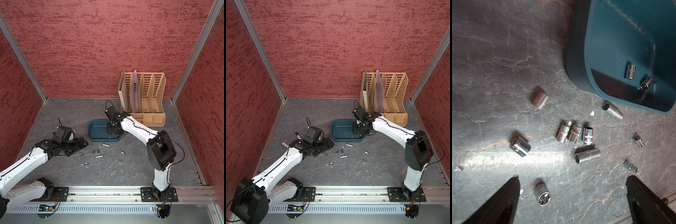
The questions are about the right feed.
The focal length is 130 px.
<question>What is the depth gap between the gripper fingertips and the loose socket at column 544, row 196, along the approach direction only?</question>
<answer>about 4.5 centimetres</answer>
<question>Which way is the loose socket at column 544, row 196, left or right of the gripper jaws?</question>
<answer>left</answer>
